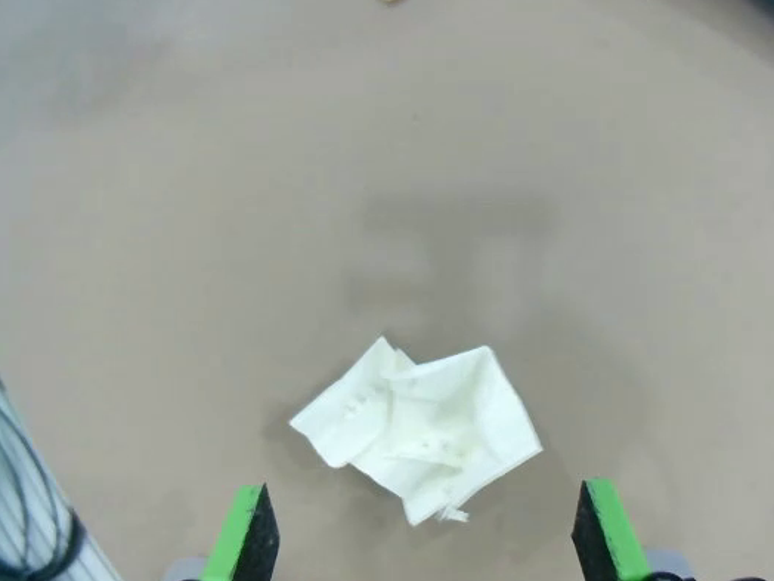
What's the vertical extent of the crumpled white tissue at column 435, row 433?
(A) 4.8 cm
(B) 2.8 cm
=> B
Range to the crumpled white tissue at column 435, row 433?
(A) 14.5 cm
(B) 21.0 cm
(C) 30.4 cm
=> B
